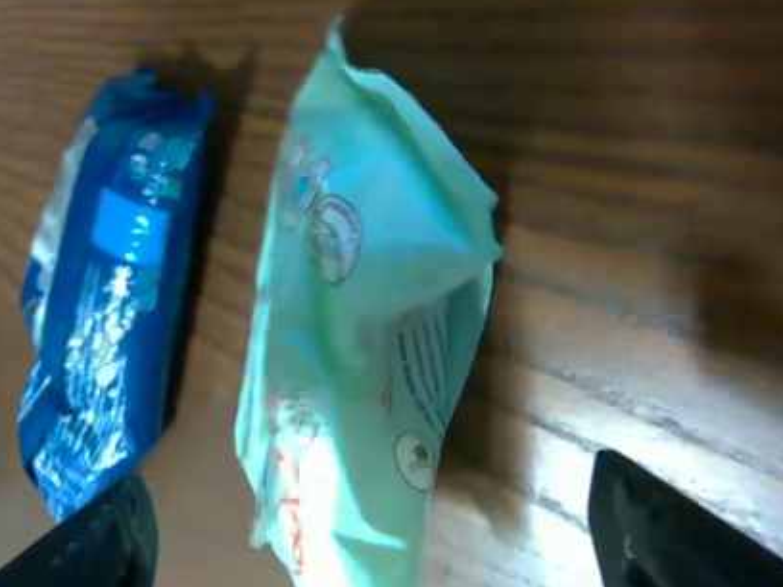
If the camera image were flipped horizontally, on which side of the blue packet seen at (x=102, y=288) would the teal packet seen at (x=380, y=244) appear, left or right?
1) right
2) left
2) left
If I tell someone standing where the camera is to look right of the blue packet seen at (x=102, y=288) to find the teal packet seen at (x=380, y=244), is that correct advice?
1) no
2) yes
2) yes
